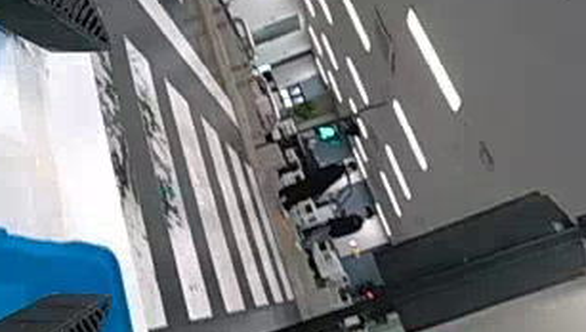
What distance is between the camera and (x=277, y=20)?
9.032 meters

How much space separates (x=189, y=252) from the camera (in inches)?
116.12

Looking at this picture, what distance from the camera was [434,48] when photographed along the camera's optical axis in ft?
15.187

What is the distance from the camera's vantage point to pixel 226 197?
4.528m

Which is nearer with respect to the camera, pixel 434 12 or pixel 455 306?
pixel 455 306

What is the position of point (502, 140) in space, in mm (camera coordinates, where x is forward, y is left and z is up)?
(3876, -1889, 232)

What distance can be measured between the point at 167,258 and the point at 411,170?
5.756 m

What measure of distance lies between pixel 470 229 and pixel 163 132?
245.8 centimetres

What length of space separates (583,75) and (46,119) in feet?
9.723

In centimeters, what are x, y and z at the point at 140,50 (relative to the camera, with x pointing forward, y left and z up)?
(355.0, 134.3, 101.4)

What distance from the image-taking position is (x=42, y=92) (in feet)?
1.894

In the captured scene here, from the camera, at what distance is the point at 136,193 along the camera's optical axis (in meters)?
2.466

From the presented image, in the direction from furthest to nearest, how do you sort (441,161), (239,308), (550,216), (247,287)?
(441,161) → (247,287) → (239,308) → (550,216)

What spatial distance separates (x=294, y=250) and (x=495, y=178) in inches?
154.60

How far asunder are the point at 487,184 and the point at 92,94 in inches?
179.73

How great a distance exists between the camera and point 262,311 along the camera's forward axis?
4.304 metres

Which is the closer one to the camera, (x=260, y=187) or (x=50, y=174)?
(x=50, y=174)

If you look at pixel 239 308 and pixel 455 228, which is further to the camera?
pixel 239 308

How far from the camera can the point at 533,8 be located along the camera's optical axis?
282.2 cm

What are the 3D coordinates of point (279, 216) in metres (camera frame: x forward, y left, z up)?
(7.533, 0.259, -0.920)

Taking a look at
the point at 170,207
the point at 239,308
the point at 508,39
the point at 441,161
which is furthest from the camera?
the point at 441,161

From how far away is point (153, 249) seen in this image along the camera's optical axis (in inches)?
95.13

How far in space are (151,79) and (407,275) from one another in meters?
2.799
